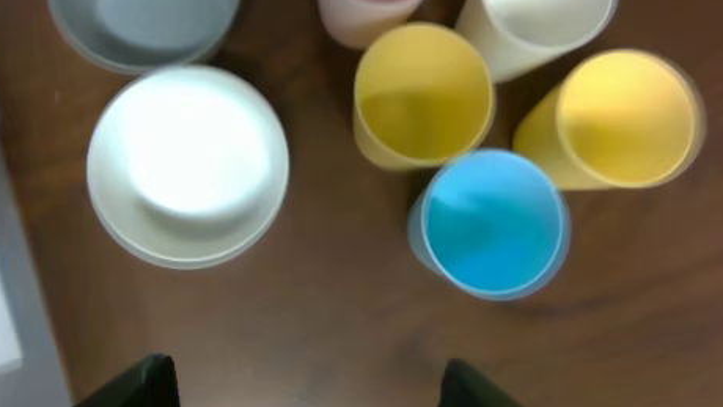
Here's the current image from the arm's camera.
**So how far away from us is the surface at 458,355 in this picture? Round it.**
35 centimeters

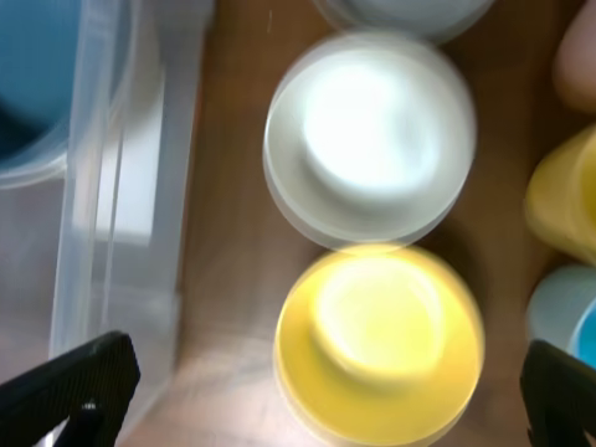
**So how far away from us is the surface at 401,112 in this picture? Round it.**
26 centimeters

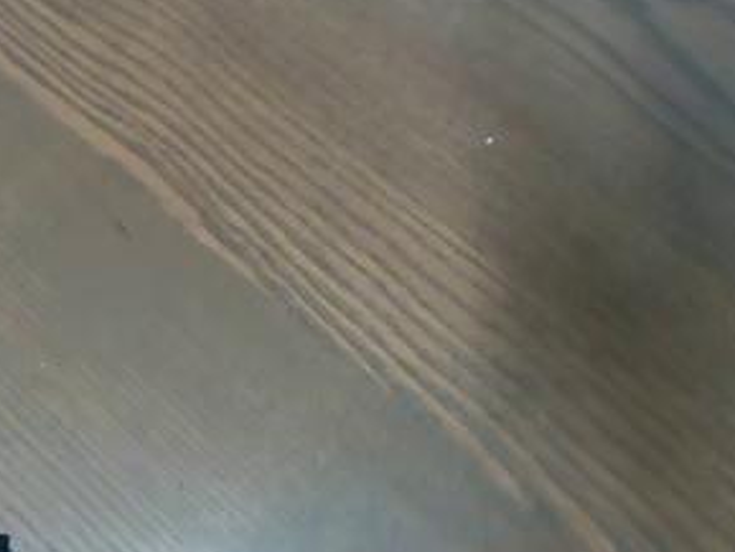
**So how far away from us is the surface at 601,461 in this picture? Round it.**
37 centimeters

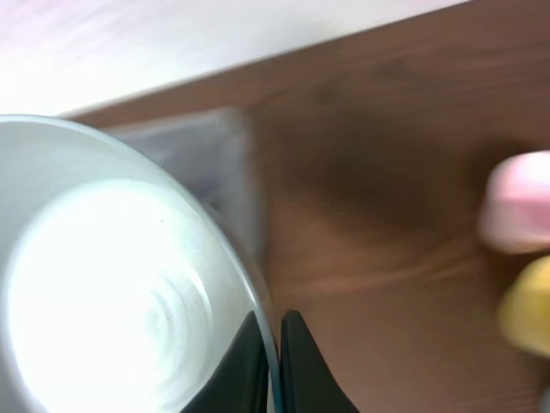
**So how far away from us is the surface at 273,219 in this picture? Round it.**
44 centimeters

